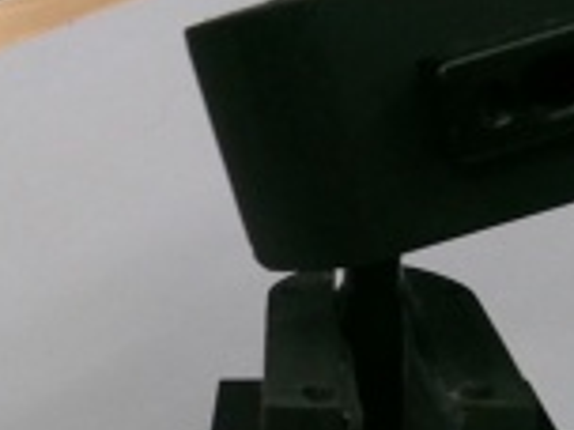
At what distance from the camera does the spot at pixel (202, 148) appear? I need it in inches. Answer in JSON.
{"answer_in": 14.6}
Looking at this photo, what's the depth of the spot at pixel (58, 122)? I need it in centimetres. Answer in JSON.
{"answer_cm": 38.5}
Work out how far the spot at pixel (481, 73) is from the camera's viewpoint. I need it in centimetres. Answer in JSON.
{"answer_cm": 7.0}
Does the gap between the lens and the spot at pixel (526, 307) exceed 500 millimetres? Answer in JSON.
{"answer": false}
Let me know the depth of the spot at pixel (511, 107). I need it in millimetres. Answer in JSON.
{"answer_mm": 72}
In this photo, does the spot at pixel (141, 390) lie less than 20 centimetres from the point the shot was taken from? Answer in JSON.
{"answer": false}
